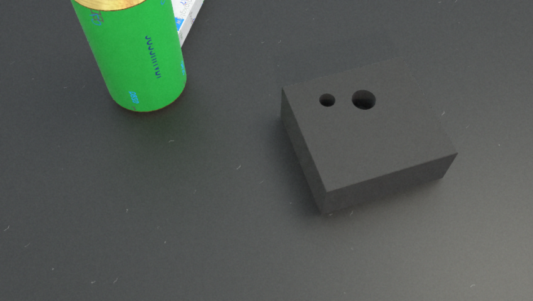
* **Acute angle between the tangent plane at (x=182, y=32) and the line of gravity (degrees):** 1 deg
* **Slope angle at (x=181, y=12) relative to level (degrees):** 0 deg
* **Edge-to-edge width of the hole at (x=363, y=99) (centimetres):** 2 centimetres
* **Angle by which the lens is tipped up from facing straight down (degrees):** 30 deg
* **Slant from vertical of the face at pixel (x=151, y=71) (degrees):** 0 deg
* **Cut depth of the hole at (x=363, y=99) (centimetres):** 2 centimetres
